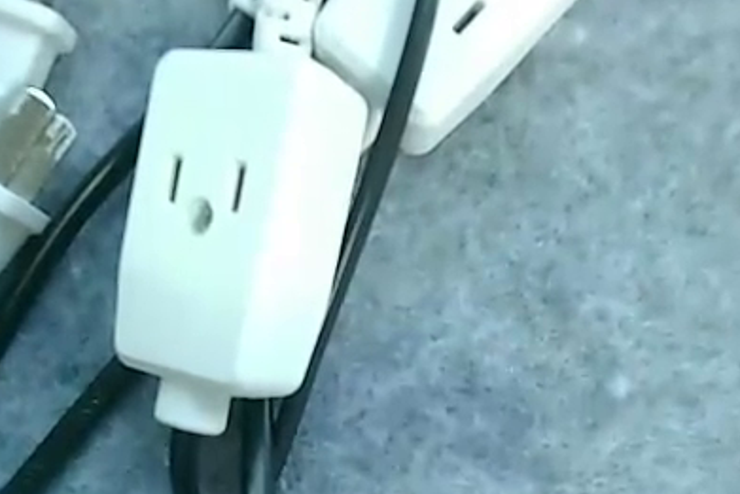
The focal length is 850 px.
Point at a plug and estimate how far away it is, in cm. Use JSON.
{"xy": [246, 165], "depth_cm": 12.3}
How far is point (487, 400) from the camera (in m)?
0.149
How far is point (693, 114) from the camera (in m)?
0.155
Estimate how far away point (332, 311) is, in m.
0.145
